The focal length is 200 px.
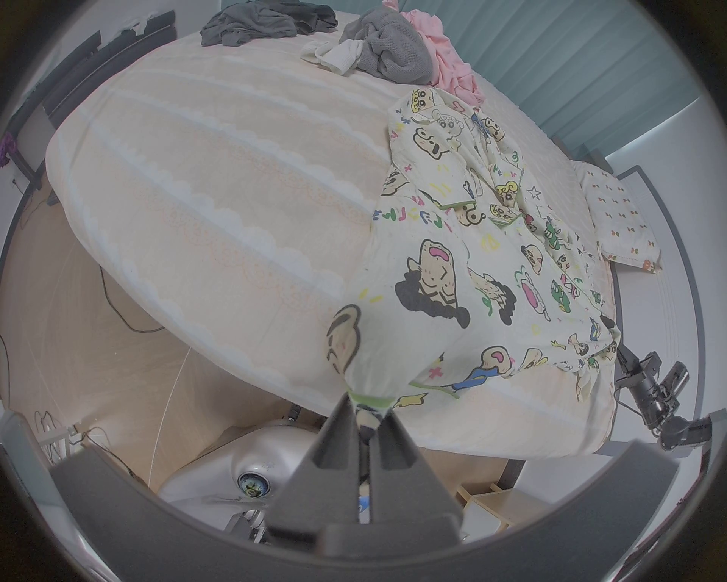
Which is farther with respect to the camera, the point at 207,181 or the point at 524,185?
the point at 524,185

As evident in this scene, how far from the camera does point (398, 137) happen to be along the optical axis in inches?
6.89

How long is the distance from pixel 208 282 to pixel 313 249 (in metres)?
0.077

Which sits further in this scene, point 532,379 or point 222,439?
point 222,439

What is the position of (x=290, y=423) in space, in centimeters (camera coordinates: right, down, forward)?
(-13.6, 25.0, 31.5)

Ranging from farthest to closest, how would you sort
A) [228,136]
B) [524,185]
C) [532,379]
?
[524,185] > [532,379] > [228,136]

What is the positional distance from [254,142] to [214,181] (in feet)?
0.181

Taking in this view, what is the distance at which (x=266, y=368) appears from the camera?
0.117 metres

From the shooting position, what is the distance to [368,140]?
177 millimetres

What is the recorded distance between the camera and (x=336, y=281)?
0.135 m

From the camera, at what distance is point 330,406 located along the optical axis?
12.8cm

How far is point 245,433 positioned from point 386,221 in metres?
0.411

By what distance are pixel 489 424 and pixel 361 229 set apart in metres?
0.224

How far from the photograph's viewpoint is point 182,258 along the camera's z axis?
107mm

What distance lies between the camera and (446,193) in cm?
15.8

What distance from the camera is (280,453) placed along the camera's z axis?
236 mm

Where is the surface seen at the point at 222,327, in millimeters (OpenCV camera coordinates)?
(-93, 24, 112)

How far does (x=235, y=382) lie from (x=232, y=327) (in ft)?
1.555

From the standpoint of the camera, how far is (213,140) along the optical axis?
12.7cm

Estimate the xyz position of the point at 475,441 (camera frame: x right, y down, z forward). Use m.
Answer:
(0.114, 0.152, 0.151)

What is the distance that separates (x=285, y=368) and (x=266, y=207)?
115 millimetres

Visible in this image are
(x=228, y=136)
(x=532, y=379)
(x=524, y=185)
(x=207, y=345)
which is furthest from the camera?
(x=524, y=185)

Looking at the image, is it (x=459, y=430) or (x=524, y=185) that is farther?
(x=524, y=185)
